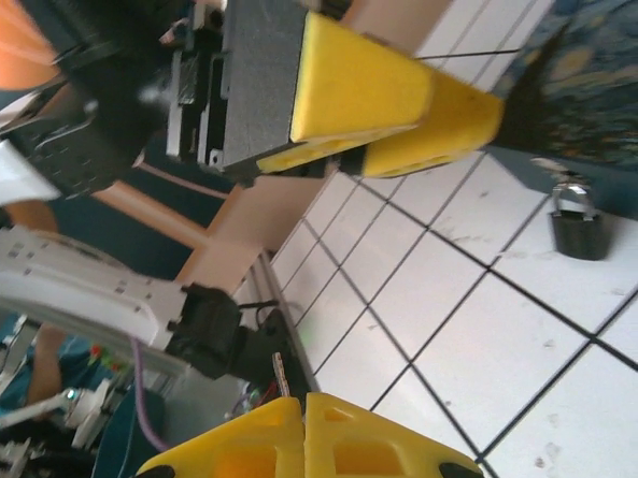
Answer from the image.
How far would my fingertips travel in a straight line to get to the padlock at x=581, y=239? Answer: 24.7 cm.
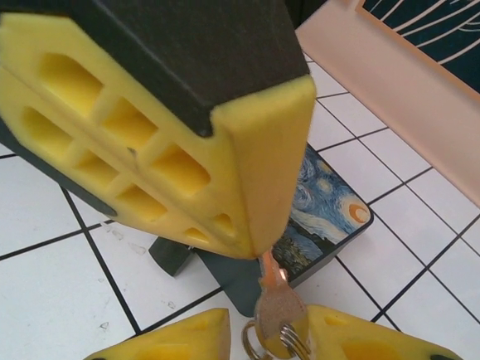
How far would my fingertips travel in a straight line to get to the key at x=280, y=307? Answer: 0.8 cm.
